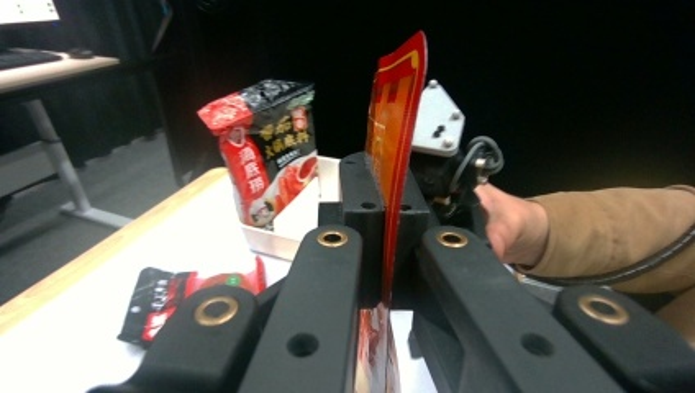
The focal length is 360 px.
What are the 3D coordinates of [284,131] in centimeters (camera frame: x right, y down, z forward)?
(-8.3, -8.6, 47.1)

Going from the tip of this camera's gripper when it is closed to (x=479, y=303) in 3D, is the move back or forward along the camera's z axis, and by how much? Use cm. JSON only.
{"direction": "back", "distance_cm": 5.0}

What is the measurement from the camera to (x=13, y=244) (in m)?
1.54

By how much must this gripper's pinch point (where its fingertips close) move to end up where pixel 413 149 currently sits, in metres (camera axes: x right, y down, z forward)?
(0.039, -0.026, 0.126)

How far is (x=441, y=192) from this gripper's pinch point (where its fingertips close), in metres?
0.14

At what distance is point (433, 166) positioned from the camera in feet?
0.77

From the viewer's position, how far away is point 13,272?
139.0cm

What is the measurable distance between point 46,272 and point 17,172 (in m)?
0.44

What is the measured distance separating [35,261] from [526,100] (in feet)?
6.17

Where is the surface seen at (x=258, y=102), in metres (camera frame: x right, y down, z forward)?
(-0.103, -0.109, 0.411)

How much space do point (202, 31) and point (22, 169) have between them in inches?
37.20

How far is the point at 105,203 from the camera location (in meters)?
1.78

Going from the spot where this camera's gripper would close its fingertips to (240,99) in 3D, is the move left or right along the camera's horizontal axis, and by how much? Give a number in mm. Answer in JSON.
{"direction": "left", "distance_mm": 127}

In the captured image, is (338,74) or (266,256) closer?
(266,256)

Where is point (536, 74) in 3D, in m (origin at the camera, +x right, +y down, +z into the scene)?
(0.446, -0.289, 0.833)

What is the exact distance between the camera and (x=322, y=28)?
3.572ft

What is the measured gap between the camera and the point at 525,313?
0.06 m

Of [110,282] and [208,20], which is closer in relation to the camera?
[110,282]

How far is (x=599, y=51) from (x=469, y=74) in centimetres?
27.3

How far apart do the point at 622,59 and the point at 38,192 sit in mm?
2545

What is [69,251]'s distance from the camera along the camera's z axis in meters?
1.49

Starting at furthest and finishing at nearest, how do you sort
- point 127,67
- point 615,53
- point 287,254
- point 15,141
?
point 15,141
point 127,67
point 615,53
point 287,254

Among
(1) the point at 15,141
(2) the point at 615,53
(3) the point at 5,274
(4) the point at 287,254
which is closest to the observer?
(4) the point at 287,254

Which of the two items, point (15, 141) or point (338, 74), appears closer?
point (338, 74)

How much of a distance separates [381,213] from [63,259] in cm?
182.5

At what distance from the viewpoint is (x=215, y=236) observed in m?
0.52

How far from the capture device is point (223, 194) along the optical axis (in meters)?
0.63
